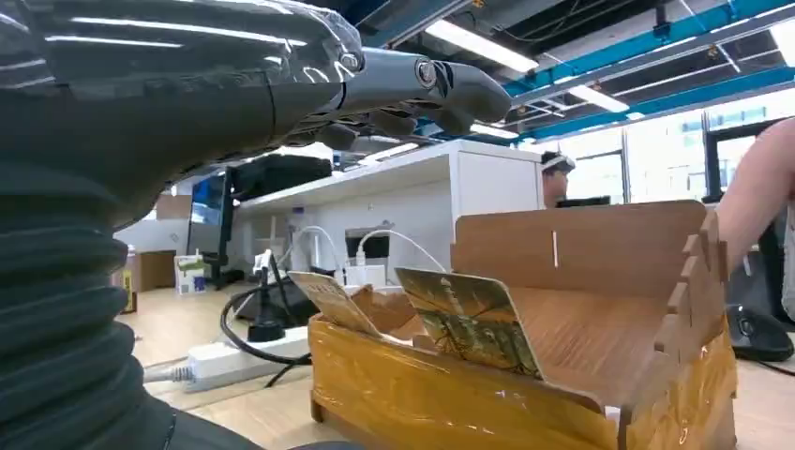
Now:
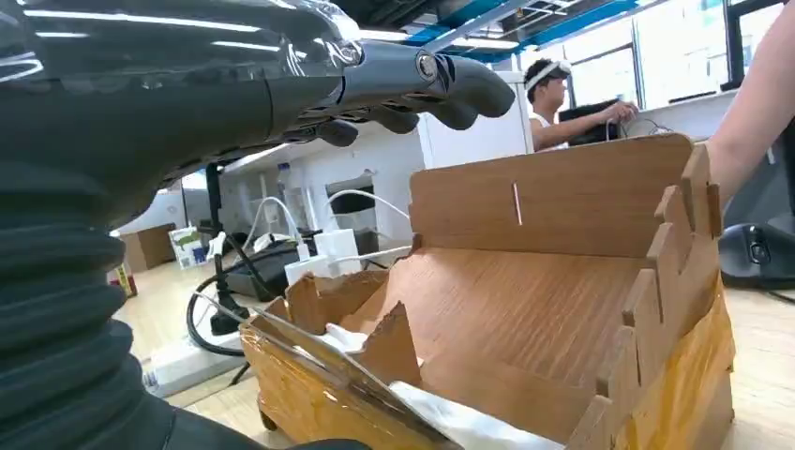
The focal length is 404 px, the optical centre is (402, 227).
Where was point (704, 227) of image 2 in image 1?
[715, 275]
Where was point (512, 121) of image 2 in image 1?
[529, 193]
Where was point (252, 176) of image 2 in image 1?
[262, 217]
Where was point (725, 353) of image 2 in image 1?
[729, 380]
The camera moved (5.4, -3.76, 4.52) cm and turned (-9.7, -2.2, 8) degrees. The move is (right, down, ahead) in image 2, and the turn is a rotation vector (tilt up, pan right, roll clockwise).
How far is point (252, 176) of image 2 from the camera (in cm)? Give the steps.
In image 1: (262, 217)
Lens distortion: small
Corrected for the turn = (262, 217) rotated by (9.7, 2.2, -8) degrees = (272, 167)
Disparity in x = 272 − 252 = 20 px
Pixels from centre = 272 − 402 = -130 px
Depth = (focal length × move right − pixels from centre × move ahead) ÷ disparity = (404 × 5.4 − (-130) × 4.52) ÷ 20 = (2181.6 − (-587.6)) ÷ 20 = 2769.2 ÷ 20 = 138.5 cm
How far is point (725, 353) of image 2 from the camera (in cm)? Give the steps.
In image 1: (729, 380)
Lens distortion: small
Corrected for the turn = (729, 380) rotated by (9.7, 2.2, -8) degrees = (755, 263)
Disparity in y = 263 − 353 = -90 px
Pixels from centre = 263 − 227 = 36 px
Depth = (focal length × move down − pixels from centre × move ahead) ÷ disparity = (404 × (-3.76) − 36 × 4.52) ÷ (-90) = (-1519.04 − 162.72) ÷ (-90) = -1681.76 ÷ (-90) = 18.7 cm
